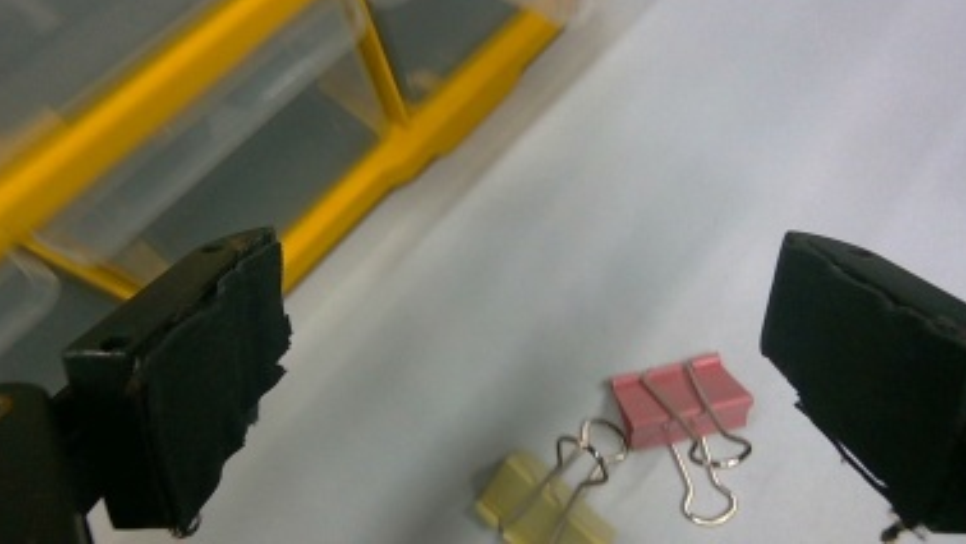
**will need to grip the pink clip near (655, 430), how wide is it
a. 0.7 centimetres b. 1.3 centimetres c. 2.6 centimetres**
c. 2.6 centimetres

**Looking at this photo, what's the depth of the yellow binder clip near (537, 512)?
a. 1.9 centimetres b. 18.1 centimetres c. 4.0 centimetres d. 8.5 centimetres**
b. 18.1 centimetres

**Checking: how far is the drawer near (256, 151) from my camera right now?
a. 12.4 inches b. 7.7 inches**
b. 7.7 inches

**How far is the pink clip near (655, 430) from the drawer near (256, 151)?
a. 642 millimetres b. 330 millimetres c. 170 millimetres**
c. 170 millimetres

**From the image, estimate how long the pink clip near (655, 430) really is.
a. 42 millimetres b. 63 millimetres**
a. 42 millimetres

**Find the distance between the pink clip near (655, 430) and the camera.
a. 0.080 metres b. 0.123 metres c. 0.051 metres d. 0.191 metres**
d. 0.191 metres

